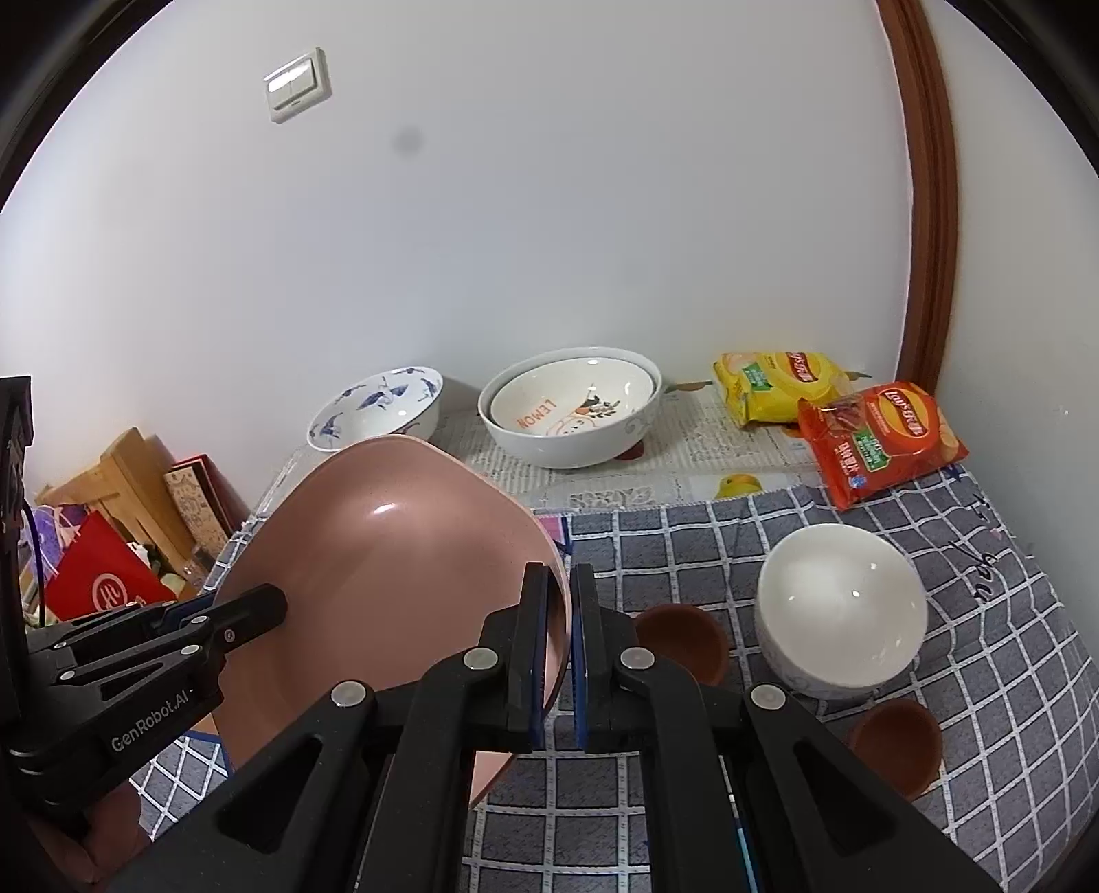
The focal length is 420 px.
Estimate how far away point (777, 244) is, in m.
0.429
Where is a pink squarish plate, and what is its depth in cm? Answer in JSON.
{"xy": [391, 553], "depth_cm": 14.8}
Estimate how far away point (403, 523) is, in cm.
15.2
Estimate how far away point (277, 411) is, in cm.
58.7
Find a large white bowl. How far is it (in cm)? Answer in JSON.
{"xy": [582, 448], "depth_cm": 38.2}
